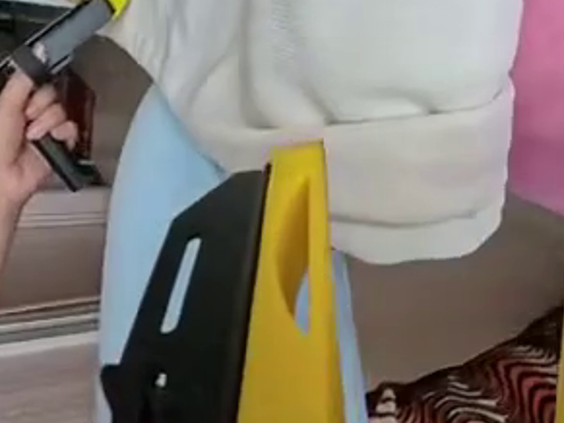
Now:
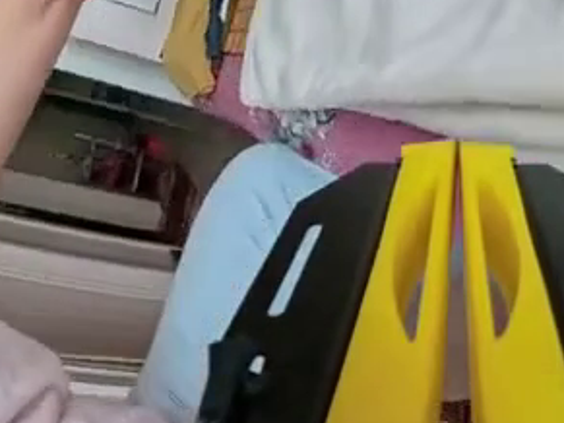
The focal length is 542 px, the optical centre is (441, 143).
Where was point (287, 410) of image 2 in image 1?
on the gripper
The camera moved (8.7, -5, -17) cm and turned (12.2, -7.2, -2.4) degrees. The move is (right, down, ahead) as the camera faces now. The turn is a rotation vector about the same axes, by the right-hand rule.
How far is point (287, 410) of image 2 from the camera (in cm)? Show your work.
In image 1: it moves with the camera, so can't triangulate
Depth ≈ 6.5 cm
